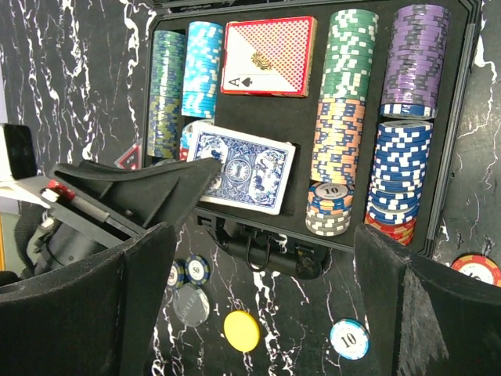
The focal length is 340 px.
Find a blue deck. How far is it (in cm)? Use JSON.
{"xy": [241, 171], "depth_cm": 32.0}
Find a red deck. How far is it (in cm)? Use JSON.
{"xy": [268, 55], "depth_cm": 30.3}
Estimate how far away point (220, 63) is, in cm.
34.0
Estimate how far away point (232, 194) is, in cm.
32.5
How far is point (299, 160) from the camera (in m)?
0.306
